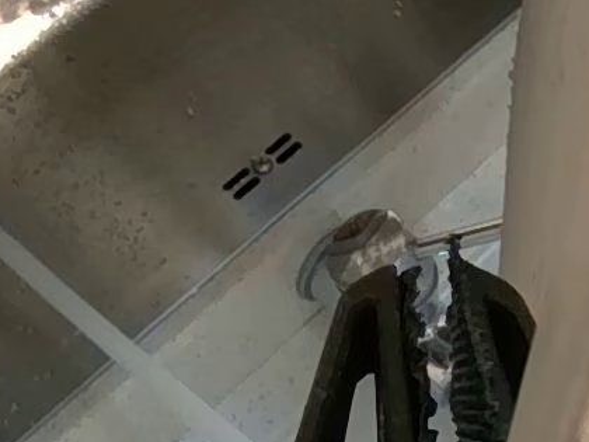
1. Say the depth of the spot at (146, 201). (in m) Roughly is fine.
I'd estimate 0.51 m.
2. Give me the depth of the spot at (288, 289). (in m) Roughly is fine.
0.51 m from the camera.
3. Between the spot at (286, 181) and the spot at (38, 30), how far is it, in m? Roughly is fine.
I get 0.18 m.
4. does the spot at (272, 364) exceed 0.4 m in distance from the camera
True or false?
true
